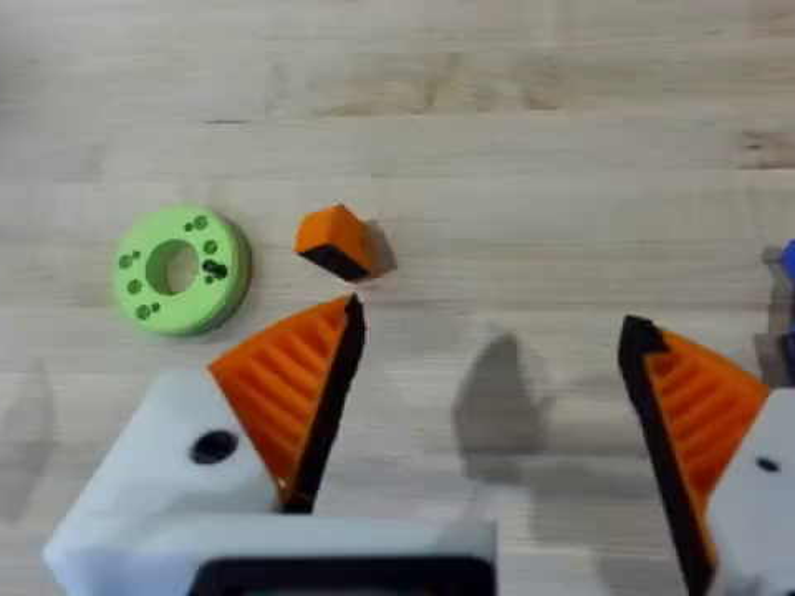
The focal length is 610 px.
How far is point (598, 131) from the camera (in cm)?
40.1
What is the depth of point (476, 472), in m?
0.372
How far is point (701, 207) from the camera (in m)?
0.384
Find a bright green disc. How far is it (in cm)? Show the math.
Location: (176, 229)
Edges: (113, 269), (249, 269)
Span in the image = 249 - 113 = 136 px
True span ≈ 9.1 cm
Depth = focal length × true span / span in the image = 610 × 9.1 / 136 = 40.8 cm
